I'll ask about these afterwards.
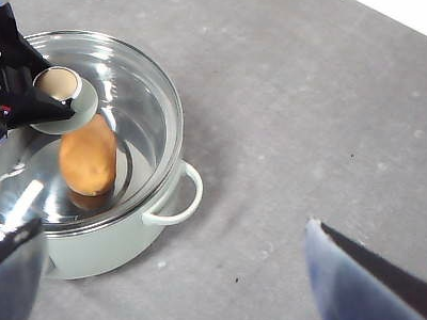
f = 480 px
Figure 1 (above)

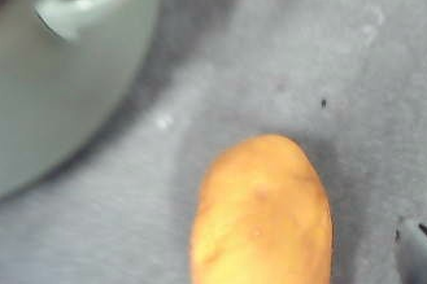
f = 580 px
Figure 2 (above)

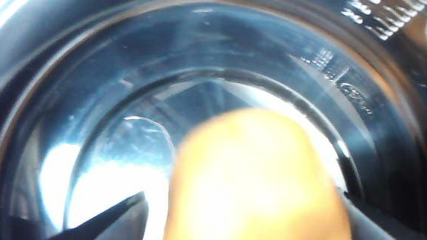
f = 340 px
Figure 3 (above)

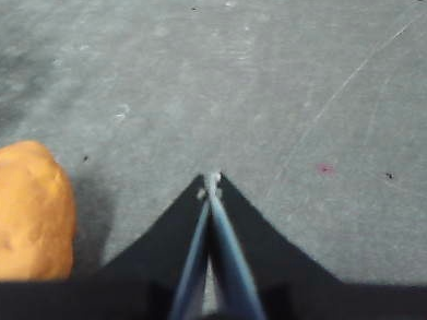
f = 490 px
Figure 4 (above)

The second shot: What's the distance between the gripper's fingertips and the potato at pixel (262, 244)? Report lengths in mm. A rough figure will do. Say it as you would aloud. one hundred eight millimetres
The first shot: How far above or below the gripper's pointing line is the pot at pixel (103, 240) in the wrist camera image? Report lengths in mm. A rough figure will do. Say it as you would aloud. down one hundred seventy-nine millimetres
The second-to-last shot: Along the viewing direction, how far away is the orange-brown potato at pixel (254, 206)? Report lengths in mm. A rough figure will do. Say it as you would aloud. eighty-four millimetres
